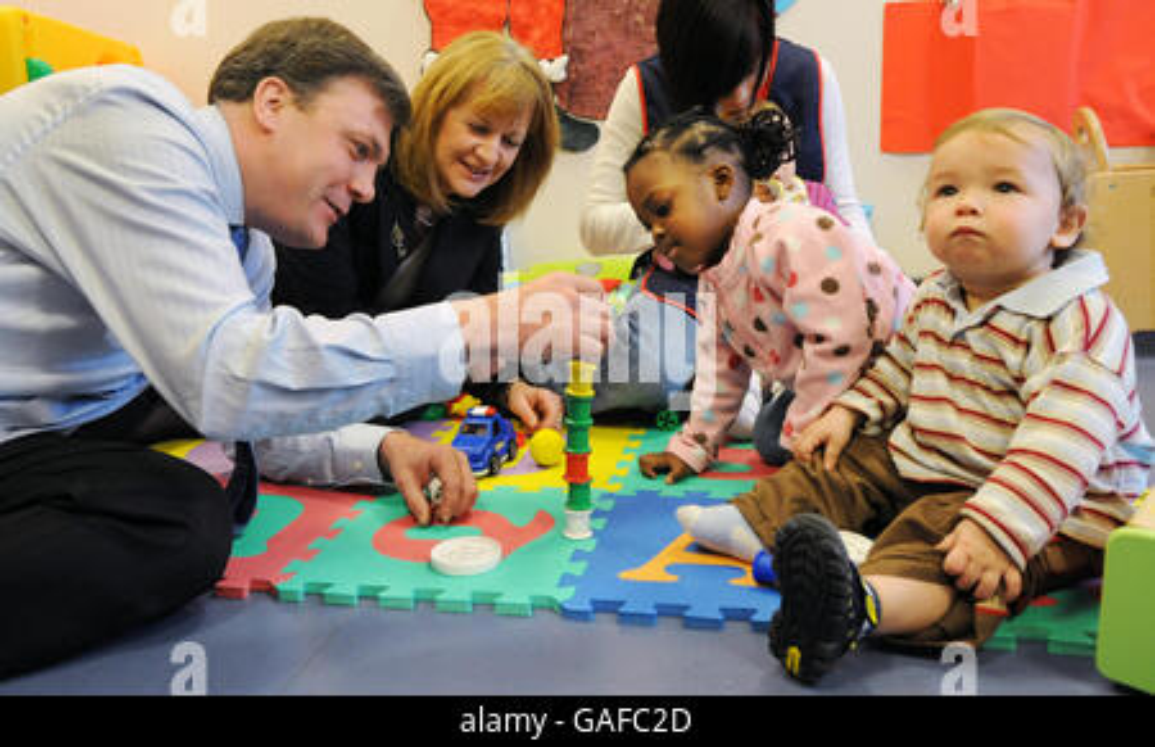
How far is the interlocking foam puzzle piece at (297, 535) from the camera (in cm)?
112.1
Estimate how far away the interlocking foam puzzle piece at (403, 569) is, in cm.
102.3
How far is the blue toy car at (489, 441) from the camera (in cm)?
140.6
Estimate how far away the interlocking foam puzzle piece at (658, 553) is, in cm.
96.8
